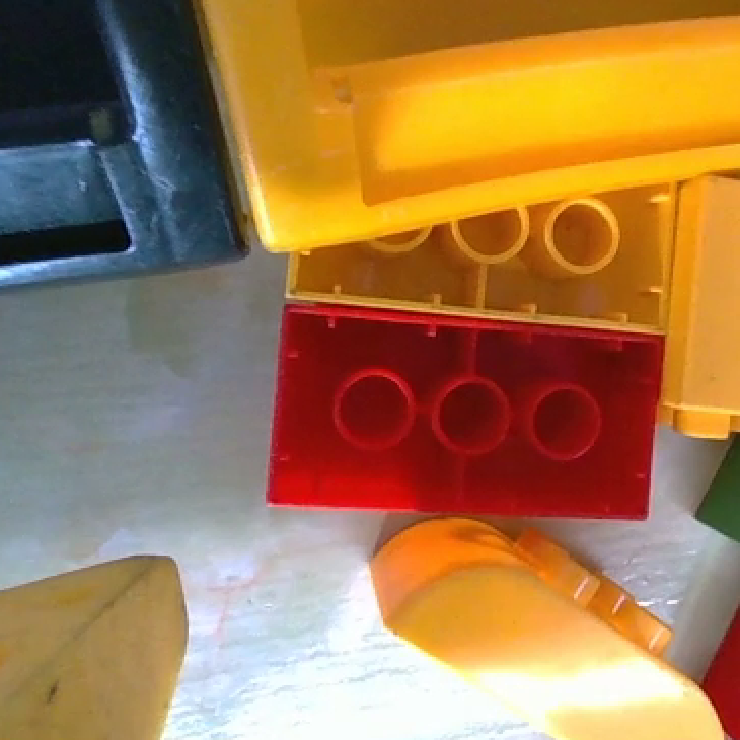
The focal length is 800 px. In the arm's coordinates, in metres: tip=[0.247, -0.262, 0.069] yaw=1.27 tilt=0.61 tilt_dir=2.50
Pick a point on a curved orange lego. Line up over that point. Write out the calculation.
Curved orange lego: pixel (542, 633)
Going straight down, the gripper lands at: (423, 492)
Gap right in the picture: about 0.017 m
Gap up in the picture: about -0.020 m
Picture right, in the arm's axes = (cos(yaw), sin(yaw)) = (cos(1.27), sin(1.27)) = (0.296, 0.955)
Picture up, in the arm's axes = (-sin(yaw), cos(yaw)) = (-0.955, 0.296)
Move = gap right * picture right + gap up * picture up = 0.017 * (0.296, 0.955) + (-0.020) * (-0.955, 0.296) = (0.024, 0.010) m
New position = tip + move = (0.247, -0.262) + (0.024, 0.010) = (0.271, -0.252) m
Length of the move = sqrt(0.024^2 + 0.010^2) = 0.026 m
Already lined up (within 0.02 m)? 0.026 >= 0.02, so no
